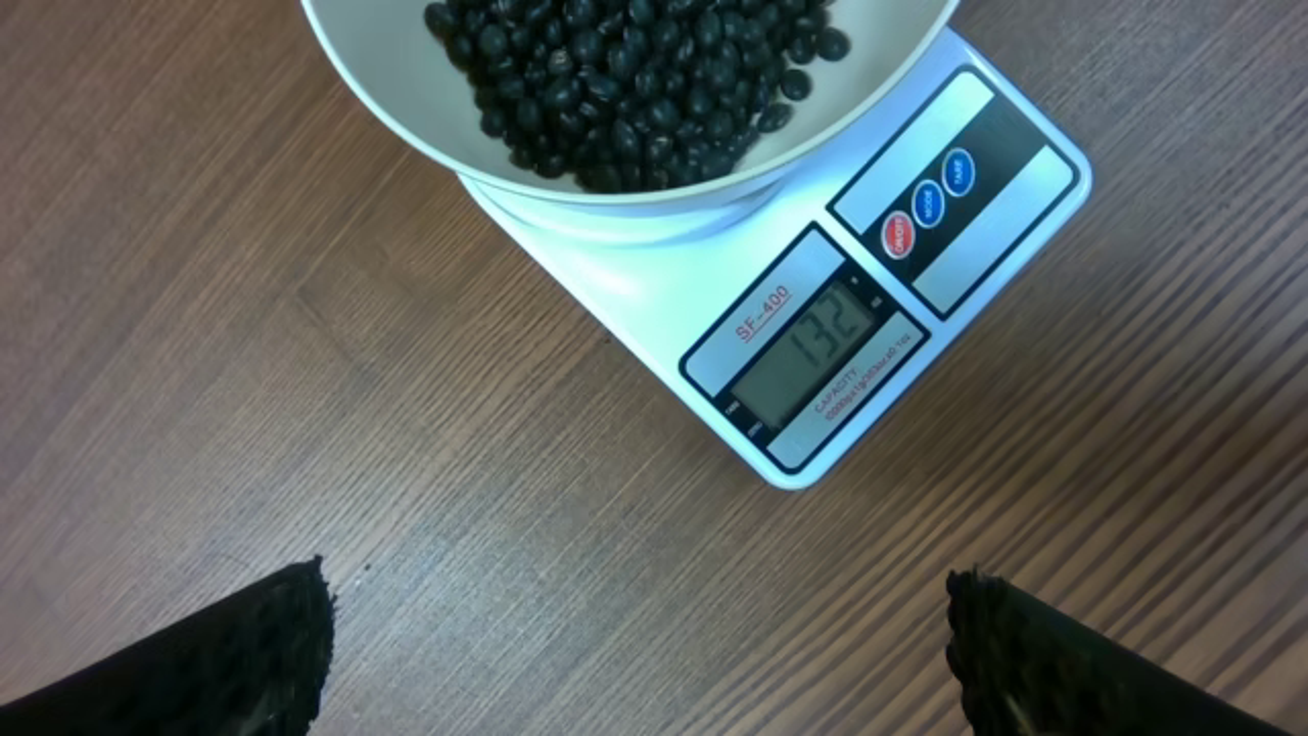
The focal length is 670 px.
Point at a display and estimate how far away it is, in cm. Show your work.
Pixel: (832, 326)
Edges: (752, 410), (857, 300)
Size in the image = √((857 − 752)² + (410 − 300)²) = 152 px
Actual size ≈ 5.1 cm
Depth = focal length × actual size ÷ size in the image = 670 × 5.1 ÷ 152 = 22.5 cm
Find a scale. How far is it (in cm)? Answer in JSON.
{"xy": [787, 313], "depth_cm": 22.2}
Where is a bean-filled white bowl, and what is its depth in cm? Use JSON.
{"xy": [397, 70], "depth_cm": 18.0}
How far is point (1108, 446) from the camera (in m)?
0.23
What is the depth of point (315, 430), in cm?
25.9
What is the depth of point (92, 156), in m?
0.28
